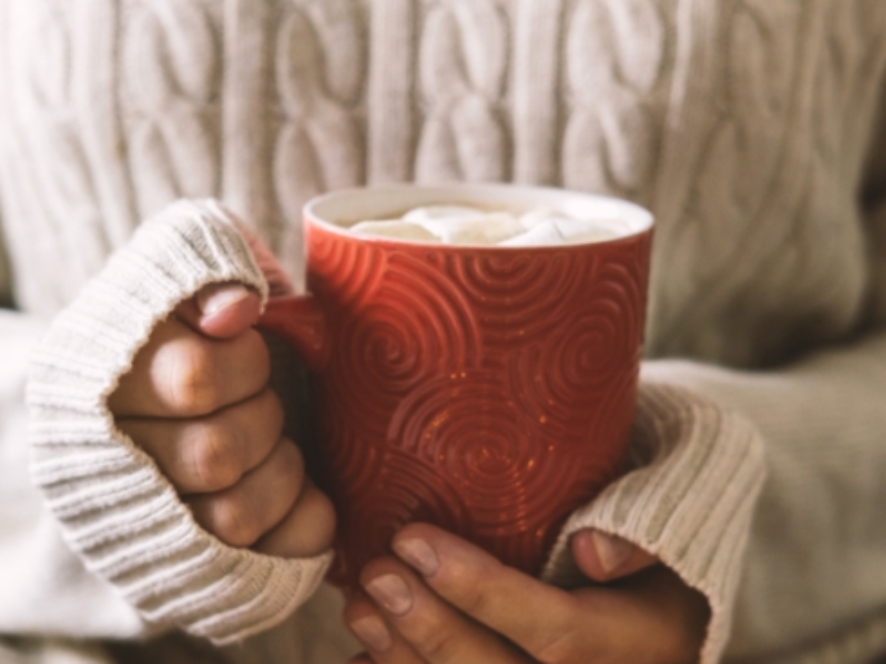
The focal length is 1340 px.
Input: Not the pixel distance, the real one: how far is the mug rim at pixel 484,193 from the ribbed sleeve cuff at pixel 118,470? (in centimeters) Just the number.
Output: 12.5
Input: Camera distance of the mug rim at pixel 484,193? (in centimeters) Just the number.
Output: 37.5
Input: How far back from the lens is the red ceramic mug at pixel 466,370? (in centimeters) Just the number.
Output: 32.7
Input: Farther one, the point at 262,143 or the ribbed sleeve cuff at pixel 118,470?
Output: point at 262,143
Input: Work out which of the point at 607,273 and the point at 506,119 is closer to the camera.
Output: point at 607,273
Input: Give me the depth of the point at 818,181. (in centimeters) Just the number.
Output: 49.2
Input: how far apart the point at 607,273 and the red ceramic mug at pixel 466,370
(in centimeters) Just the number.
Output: 4.1
